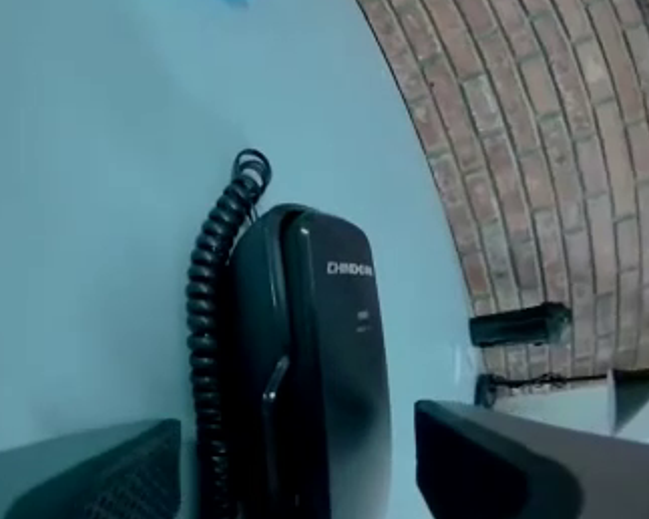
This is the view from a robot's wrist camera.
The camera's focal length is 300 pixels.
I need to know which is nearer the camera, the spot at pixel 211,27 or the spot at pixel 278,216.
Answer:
the spot at pixel 278,216
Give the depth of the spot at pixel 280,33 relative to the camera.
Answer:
22.7 centimetres
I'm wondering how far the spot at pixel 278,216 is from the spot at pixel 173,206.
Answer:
5.5 centimetres
